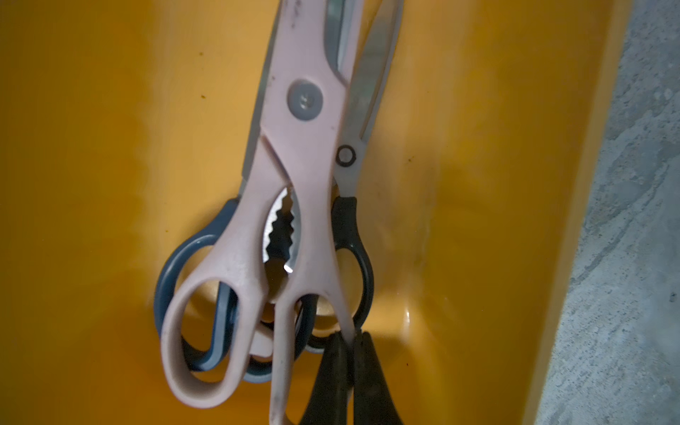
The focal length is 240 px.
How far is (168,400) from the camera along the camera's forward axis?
4.06 inches

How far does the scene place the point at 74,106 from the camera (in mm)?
74

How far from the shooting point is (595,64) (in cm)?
6.4

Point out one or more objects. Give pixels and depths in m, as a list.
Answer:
- pink-handled scissors (294, 206): 0.084 m

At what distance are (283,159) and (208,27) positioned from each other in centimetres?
7.4

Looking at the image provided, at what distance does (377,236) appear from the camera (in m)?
0.127

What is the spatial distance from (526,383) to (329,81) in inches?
4.23

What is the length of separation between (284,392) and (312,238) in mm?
61

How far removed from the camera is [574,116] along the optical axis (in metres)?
0.068

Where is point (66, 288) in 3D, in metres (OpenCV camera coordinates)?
(-0.092, 0.024, 0.079)

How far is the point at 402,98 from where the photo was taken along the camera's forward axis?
0.384 feet

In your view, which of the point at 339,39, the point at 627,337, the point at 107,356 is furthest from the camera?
the point at 627,337

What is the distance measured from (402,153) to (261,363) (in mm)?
113

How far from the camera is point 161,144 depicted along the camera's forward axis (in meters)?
0.103

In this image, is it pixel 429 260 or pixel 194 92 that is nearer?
pixel 194 92

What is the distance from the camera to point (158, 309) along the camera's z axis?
91 millimetres

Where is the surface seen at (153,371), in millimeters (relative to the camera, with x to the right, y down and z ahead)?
(-85, 67, 105)

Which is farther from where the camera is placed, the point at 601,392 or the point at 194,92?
the point at 601,392
